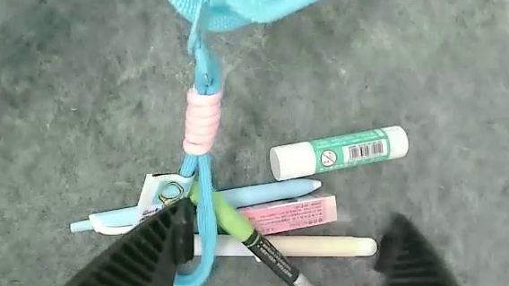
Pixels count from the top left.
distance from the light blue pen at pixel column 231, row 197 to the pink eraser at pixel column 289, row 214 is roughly 35 millimetres
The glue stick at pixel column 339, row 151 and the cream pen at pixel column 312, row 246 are 58 millimetres apart.
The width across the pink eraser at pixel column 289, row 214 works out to 17 millimetres.
